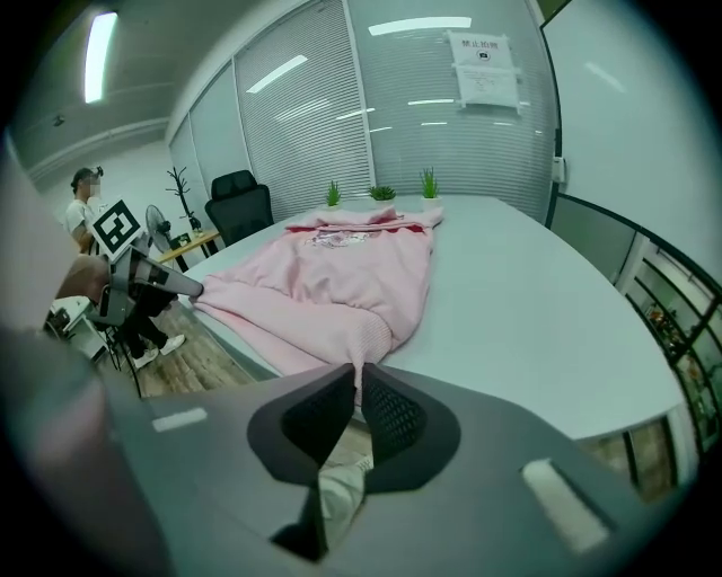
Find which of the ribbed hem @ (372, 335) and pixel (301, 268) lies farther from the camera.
pixel (301, 268)

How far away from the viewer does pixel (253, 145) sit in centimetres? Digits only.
107.8

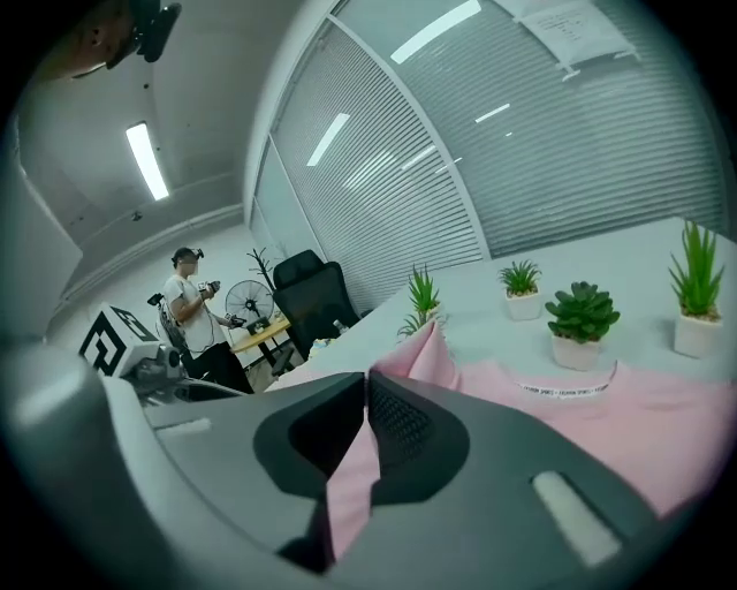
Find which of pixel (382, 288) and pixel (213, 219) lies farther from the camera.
pixel (213, 219)

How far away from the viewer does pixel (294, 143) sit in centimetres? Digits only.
103.1

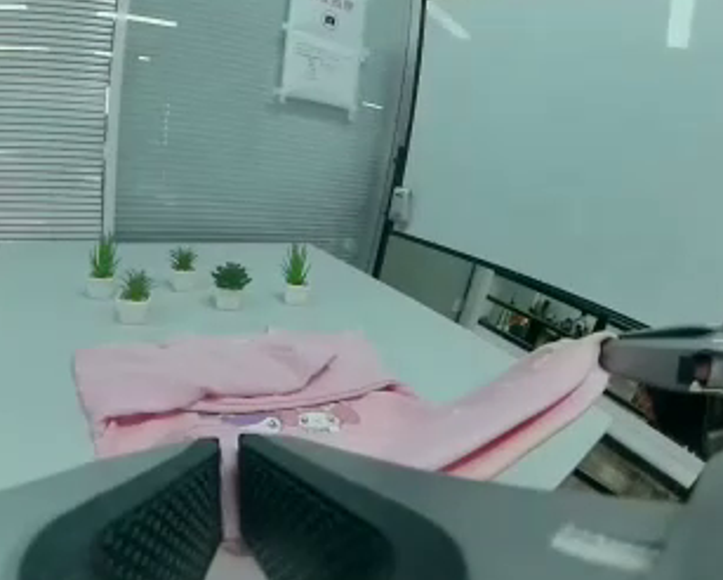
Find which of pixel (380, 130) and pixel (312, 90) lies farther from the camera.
pixel (380, 130)

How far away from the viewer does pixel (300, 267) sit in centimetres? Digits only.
72.1

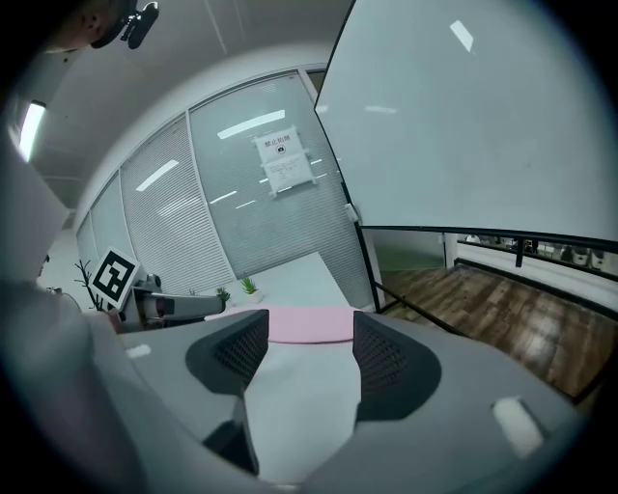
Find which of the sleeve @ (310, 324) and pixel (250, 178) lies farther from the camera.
pixel (250, 178)

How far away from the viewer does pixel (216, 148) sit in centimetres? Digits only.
93.6

